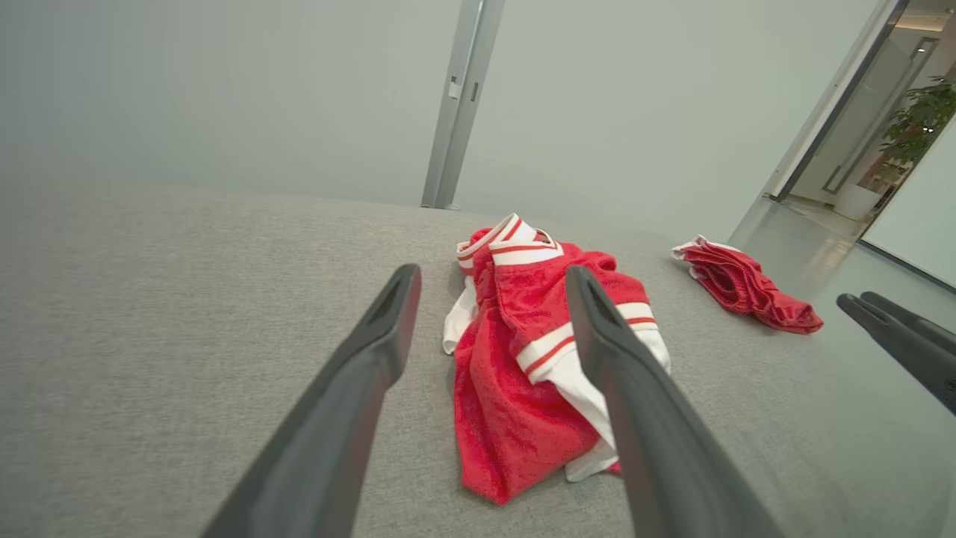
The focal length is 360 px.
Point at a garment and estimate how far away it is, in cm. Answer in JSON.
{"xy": [532, 423], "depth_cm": 19.1}
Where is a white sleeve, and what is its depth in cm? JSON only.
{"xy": [463, 314], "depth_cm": 28.0}
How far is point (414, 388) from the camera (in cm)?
22.9
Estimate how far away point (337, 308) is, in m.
0.266
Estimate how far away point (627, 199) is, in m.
0.975
